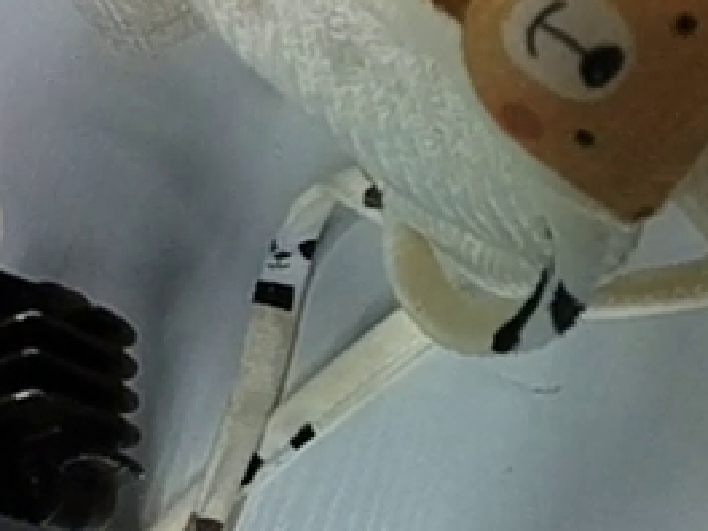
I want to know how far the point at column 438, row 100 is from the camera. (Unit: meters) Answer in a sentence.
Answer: In camera coordinates, the point at column 438, row 100 has a depth of 0.08 meters.
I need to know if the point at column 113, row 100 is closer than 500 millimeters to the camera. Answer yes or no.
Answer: yes
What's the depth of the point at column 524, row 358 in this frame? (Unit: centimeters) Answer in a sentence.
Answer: The distance between the lens and the point at column 524, row 358 is 21 centimeters.
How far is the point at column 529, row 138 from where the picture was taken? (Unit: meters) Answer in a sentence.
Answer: The distance between the lens and the point at column 529, row 138 is 0.07 meters.
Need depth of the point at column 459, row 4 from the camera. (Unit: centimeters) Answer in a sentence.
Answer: The point at column 459, row 4 sits 7 centimeters from the camera.
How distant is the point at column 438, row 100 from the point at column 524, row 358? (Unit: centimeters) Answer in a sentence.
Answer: The point at column 438, row 100 lies at a distance from the point at column 524, row 358 of about 13 centimeters.
